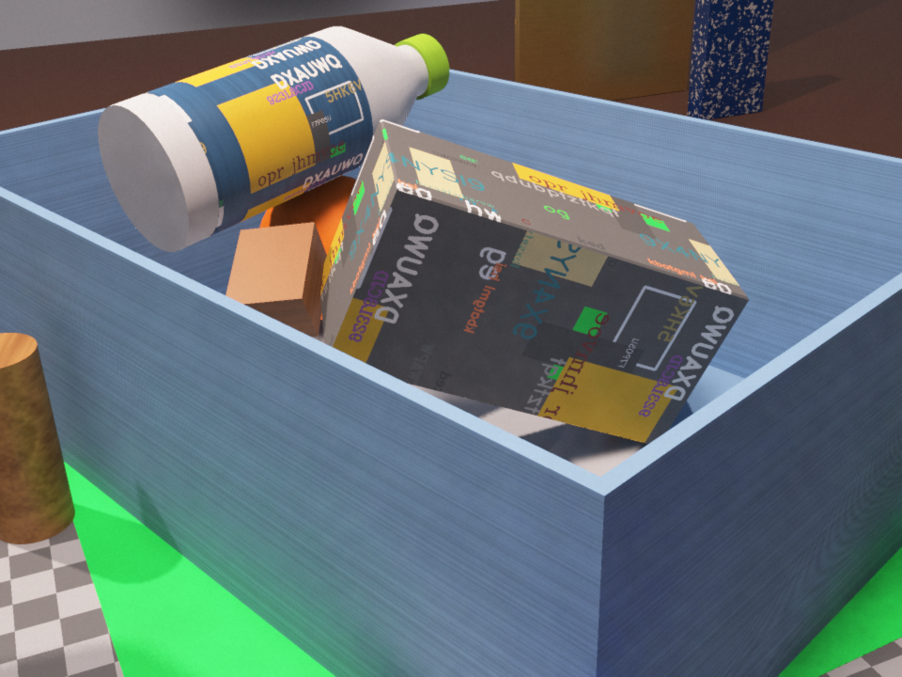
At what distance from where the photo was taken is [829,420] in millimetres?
301

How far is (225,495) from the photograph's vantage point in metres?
0.354

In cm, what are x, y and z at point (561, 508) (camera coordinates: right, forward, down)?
(2.4, 23.3, 3.7)

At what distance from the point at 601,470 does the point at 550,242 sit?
100 mm

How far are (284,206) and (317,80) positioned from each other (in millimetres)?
68

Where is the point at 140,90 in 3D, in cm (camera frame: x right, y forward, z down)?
(-108.1, 369.0, -86.2)

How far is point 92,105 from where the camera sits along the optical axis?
351.9 centimetres

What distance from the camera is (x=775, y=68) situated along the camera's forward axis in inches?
147.18

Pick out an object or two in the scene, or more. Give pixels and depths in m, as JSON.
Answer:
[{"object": "block", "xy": [281, 275], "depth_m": 0.402}]

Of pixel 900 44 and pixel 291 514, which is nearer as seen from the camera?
pixel 291 514

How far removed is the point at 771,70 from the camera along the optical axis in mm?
3702

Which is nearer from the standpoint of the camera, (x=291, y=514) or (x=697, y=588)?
(x=697, y=588)

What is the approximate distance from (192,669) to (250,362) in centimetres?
11.0

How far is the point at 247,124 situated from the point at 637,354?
186 mm

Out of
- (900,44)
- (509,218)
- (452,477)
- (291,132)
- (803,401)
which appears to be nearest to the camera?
(452,477)

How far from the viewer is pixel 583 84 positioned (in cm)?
332.3

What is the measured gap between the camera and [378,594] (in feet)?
0.997

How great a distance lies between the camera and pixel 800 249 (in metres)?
0.458
